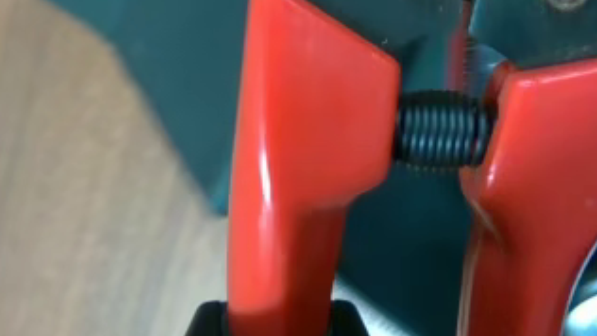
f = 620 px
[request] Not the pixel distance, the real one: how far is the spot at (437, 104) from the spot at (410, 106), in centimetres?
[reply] 0.3 centimetres
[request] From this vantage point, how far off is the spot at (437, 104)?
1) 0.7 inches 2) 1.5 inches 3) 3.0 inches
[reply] 3) 3.0 inches
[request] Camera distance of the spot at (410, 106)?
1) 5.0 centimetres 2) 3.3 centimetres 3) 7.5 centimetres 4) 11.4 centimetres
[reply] 3) 7.5 centimetres
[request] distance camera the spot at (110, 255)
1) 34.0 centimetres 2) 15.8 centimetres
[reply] 1) 34.0 centimetres
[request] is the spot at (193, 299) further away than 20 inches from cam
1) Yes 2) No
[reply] 2) No
